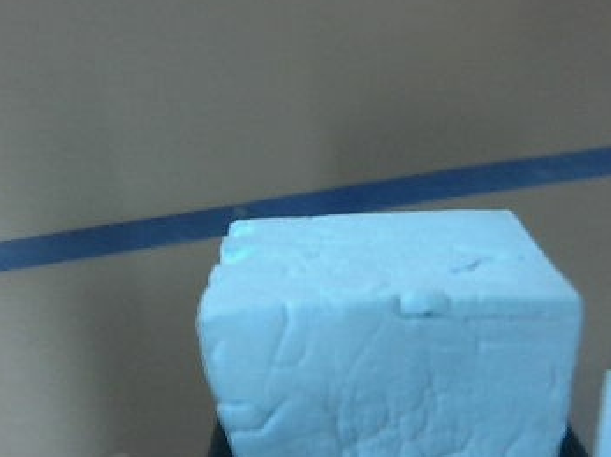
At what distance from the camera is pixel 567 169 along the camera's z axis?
0.280m

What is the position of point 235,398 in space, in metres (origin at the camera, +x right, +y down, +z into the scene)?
(-0.012, 0.028, 0.140)

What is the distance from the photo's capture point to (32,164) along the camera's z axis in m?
0.273

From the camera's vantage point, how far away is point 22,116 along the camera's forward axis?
0.886 feet

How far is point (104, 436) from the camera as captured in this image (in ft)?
0.948

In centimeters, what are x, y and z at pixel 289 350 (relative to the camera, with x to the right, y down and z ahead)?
(-0.3, 2.0, 13.8)

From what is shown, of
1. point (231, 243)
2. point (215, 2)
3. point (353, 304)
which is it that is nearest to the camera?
point (353, 304)

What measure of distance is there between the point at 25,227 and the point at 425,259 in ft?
0.562

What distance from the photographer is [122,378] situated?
286 mm

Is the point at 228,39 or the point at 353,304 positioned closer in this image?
the point at 353,304

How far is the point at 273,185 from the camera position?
27.7 cm

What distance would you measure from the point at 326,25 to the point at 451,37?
1.68 inches

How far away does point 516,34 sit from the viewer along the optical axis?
272mm

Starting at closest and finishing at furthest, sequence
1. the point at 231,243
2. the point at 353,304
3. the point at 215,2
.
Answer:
the point at 353,304 → the point at 231,243 → the point at 215,2

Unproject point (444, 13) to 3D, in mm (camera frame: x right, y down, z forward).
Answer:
(47, -73, 270)

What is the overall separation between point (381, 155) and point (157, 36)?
85mm

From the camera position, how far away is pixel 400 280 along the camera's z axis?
0.141 meters

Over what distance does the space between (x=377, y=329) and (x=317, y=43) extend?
15.5 cm

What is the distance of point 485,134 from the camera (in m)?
0.277

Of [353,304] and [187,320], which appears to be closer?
[353,304]

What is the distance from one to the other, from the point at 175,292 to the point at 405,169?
8.9 centimetres

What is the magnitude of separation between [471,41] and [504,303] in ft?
0.520
